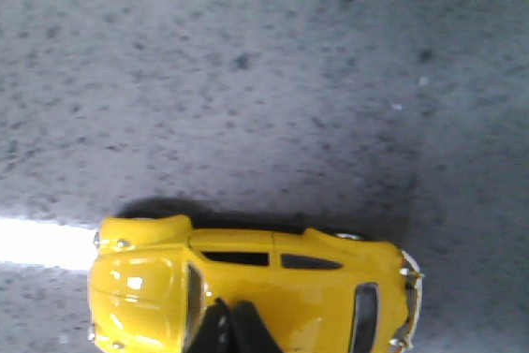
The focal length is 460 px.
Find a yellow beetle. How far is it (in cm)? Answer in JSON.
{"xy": [336, 299], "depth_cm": 12.6}
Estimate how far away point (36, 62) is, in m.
0.151
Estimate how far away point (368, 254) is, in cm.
13.5
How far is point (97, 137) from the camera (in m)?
0.154
